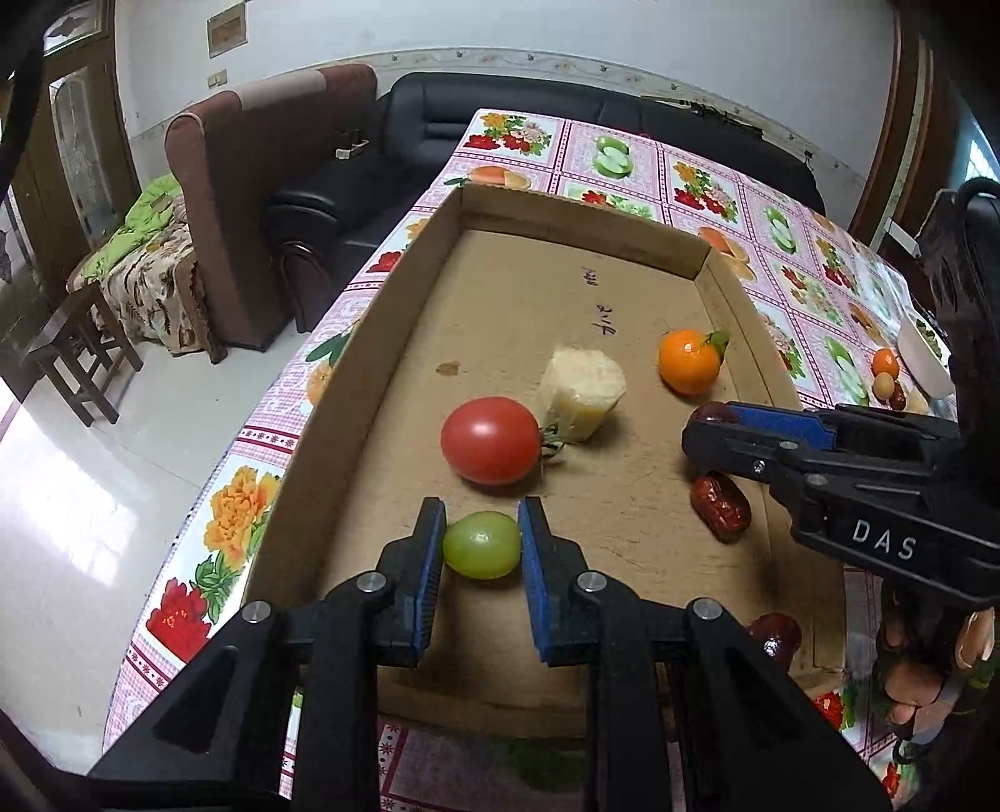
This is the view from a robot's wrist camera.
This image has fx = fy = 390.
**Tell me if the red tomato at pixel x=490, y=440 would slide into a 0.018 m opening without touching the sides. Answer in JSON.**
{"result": false}

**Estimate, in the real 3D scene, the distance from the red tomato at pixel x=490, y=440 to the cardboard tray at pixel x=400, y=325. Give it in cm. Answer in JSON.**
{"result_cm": 8.8}

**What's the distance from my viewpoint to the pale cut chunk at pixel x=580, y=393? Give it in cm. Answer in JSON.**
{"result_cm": 13.9}

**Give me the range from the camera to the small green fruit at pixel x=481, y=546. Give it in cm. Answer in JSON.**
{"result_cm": 11.0}

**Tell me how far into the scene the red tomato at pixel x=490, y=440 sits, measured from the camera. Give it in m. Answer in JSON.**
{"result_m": 0.129}

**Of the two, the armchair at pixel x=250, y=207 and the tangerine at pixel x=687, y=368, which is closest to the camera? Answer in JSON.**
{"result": "tangerine"}

